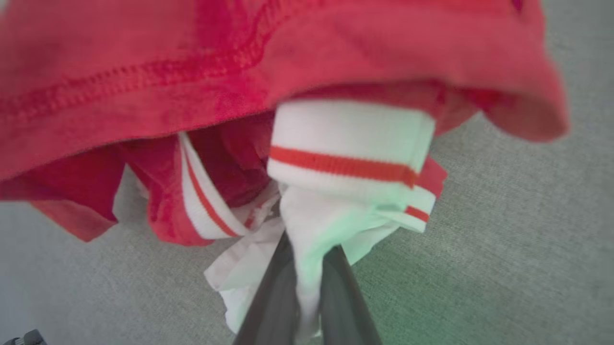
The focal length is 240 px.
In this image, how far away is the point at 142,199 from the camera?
0.502ft

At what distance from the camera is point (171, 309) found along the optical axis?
0.426 ft

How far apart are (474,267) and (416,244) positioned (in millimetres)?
28

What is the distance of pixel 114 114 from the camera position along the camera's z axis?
6.2 cm

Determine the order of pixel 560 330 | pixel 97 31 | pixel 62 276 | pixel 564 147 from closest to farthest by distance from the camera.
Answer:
pixel 97 31 < pixel 560 330 < pixel 564 147 < pixel 62 276

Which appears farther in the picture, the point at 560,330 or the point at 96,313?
the point at 96,313

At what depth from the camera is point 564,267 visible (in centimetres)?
10.6

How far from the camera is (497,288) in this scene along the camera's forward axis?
0.107 meters

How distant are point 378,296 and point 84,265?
0.183 metres

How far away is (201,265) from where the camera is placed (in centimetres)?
13.4

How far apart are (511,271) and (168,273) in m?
0.179

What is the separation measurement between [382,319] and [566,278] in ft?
0.292

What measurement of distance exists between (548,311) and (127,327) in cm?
21.6

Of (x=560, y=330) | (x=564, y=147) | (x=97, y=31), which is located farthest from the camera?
(x=564, y=147)

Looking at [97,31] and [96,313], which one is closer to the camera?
[97,31]

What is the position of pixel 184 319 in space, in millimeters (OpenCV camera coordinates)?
(-66, 80, 127)

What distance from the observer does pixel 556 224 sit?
0.370ft

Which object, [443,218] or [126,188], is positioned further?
[126,188]

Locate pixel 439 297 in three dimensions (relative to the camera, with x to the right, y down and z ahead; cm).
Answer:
(6.2, 5.9, 10.9)

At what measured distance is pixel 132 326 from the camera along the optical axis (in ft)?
0.431

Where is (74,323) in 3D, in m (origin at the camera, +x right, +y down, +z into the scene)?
(-0.145, 0.095, 0.139)

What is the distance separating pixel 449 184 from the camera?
0.125 metres

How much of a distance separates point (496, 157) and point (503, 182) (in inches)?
0.58
